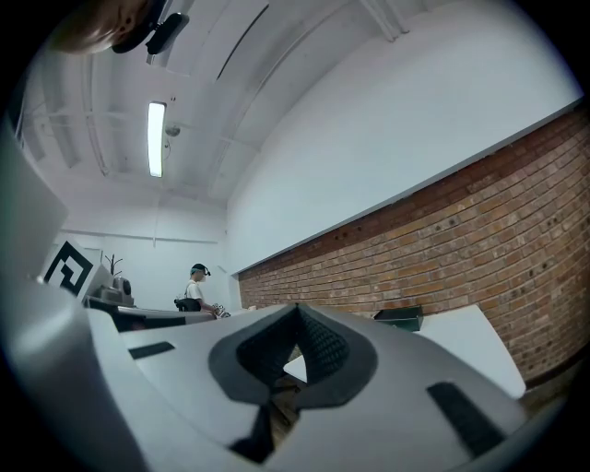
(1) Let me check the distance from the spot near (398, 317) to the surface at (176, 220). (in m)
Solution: Approximately 3.70 metres.
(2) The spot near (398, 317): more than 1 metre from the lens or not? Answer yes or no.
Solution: No.
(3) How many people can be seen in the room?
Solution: One
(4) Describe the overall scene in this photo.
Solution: This is a wide fisheye view of an indoor room with a white ceiling and a wall that is brick below and white above. Grey and black gripper parts fill the foreground, with a white surface beyond them. A person wearing dark headgear and a light top is in the background.
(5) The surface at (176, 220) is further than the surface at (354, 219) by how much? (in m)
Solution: Something like 1.57 metres.
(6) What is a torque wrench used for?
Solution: It is used to tighten a bolt or nut to a set amount of torque.
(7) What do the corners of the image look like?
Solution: Dark, with a rounded fisheye edge
